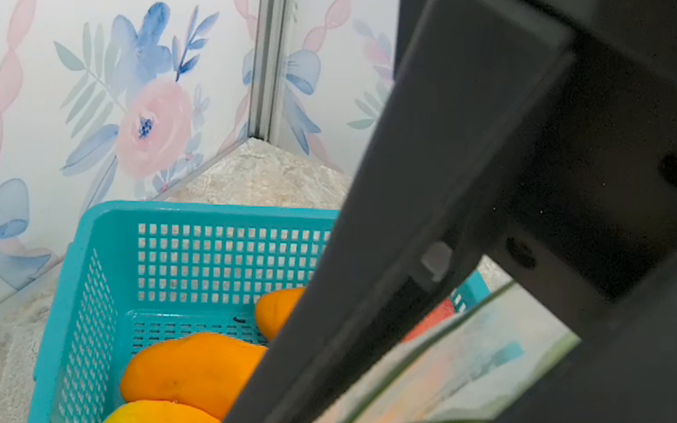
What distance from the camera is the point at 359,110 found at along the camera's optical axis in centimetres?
87.5

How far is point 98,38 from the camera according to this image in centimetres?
57.5

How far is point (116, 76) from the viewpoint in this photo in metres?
0.62

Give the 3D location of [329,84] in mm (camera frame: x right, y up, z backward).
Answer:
(-22, 174, -879)

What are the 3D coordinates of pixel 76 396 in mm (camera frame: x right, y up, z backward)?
(-192, -127, -397)

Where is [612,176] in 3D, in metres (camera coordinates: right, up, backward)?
(0.040, 0.005, -0.098)

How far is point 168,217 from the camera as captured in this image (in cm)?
54.3

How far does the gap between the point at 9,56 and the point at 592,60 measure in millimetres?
525

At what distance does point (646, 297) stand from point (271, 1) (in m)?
0.82

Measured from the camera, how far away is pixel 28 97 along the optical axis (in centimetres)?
51.5

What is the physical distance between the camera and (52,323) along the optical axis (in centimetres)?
39.7

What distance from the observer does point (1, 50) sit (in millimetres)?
472

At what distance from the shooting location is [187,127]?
777 millimetres

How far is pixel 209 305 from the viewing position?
585mm
